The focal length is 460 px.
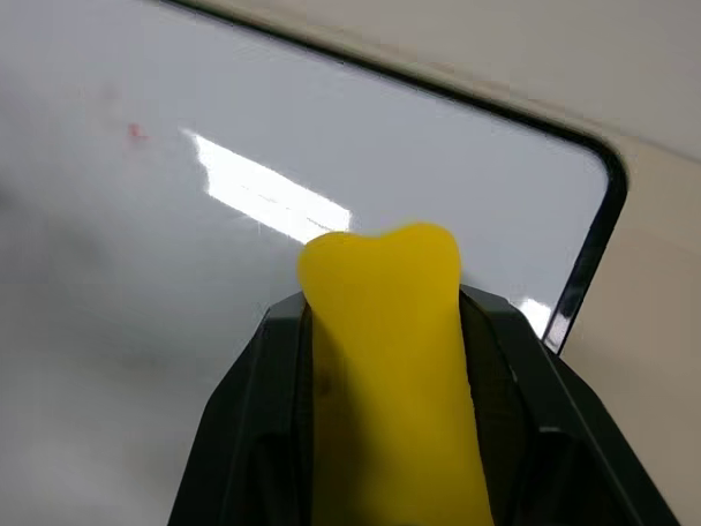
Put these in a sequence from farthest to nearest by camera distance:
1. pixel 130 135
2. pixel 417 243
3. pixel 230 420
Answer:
pixel 130 135
pixel 417 243
pixel 230 420

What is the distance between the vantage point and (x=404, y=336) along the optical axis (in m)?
0.089

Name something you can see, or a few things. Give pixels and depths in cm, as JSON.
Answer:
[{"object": "eraser", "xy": [385, 333], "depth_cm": 9.0}]

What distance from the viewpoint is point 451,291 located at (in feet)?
0.301

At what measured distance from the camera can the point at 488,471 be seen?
0.077m

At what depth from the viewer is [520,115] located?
11.2 cm

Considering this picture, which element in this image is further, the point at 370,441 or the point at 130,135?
the point at 130,135

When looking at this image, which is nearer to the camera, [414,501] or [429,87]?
[414,501]

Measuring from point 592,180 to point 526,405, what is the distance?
2.56 inches

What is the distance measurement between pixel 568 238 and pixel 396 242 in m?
0.041

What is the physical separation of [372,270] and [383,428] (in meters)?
0.031

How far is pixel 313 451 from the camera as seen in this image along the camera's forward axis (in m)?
0.076

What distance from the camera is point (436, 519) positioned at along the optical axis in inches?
3.02

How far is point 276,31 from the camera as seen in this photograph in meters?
0.126

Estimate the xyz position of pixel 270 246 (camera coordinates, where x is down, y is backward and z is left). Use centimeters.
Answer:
(-0.4, -11.6, 2.1)

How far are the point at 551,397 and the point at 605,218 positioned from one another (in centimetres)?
5.6

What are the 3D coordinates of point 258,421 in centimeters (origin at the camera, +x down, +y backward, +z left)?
(2.2, -6.2, 1.3)

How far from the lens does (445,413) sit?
0.084 m
